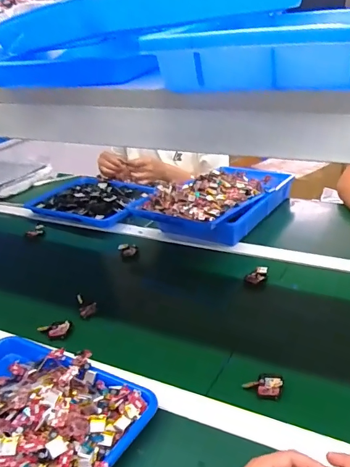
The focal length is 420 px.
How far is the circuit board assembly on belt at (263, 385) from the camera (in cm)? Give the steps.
Edges: (242, 384), (283, 388)
Physical size ≈ 6.3 cm
Size in pixels = √((283 − 242)² + (388 − 384)²) = 41 px
Depth = focal length × physical size ÷ size in pixels = 420 × 6.3 ÷ 41 = 64.5 cm
